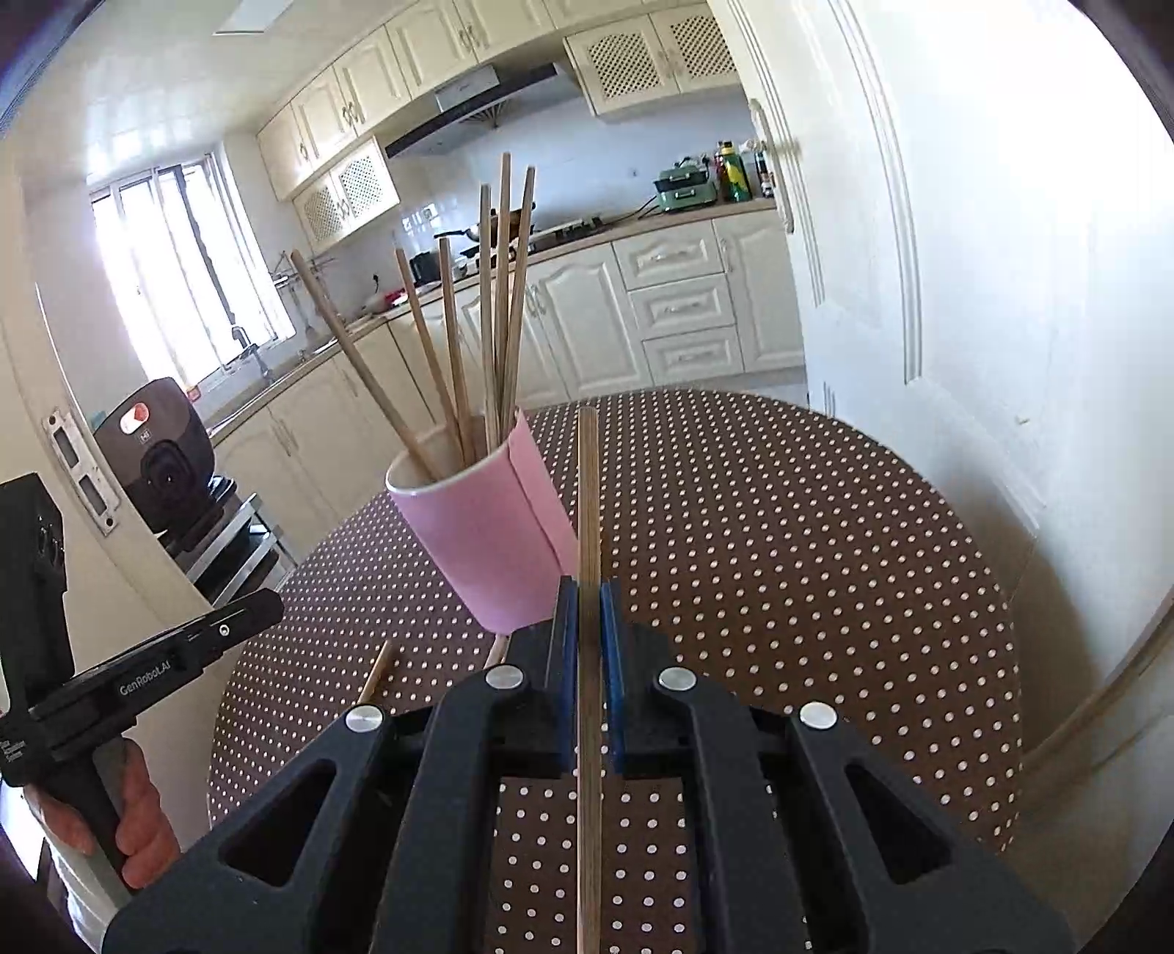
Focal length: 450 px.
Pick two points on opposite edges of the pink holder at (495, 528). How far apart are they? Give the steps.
True size ≈ 7.4 cm
Edges: (427, 551), (557, 494)
Apparent size = √((557 − 427)² + (551 − 494)²) = 142 px
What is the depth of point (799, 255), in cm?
65.1
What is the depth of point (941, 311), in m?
0.29
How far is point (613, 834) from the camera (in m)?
0.14
